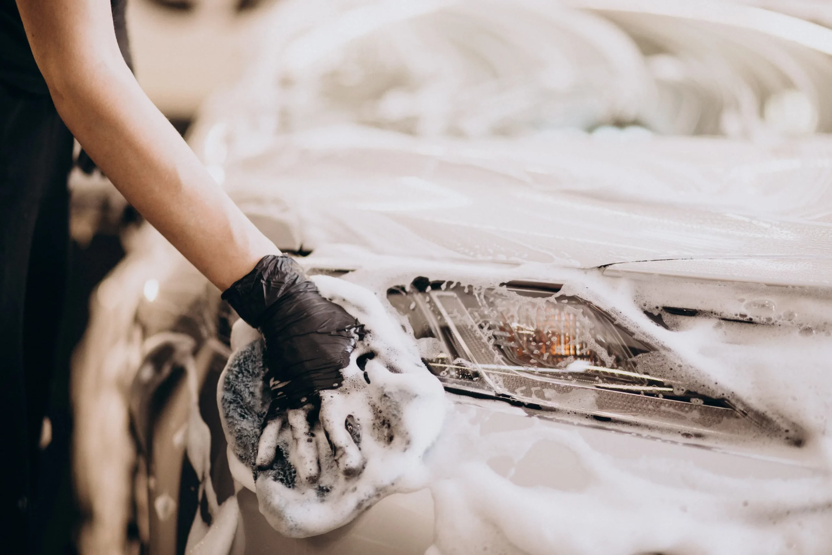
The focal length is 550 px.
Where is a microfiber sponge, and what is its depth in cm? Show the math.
Pixel: (352, 416)
Opposite edges: (254, 491), (417, 351)
Span in pixels = sqrt((417 - 254)^2 + (491 - 351)^2) = 215 px
Real span: about 23.3 cm
Distance = focal length * real span / span in pixels = 550 * 23.3 / 215 = 59.6 cm
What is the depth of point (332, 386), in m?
0.63
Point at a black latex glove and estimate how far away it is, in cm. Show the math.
Pixel: (293, 330)
Opposite edges: (260, 260), (322, 390)
Span in pixels = sqrt((322 - 260)^2 + (390 - 260)^2) = 144 px
Real span: about 17.4 cm
Distance = focal length * real span / span in pixels = 550 * 17.4 / 144 = 66.5 cm
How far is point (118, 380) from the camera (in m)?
0.69
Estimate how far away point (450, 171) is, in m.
0.83
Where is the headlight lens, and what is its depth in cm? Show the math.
Pixel: (561, 358)
Opposite edges: (388, 297), (794, 438)
Span in pixels = sqrt((794 - 388)^2 + (438 - 297)^2) = 430 px
Real span: about 45.3 cm
Distance = focal length * real span / span in pixels = 550 * 45.3 / 430 = 57.9 cm
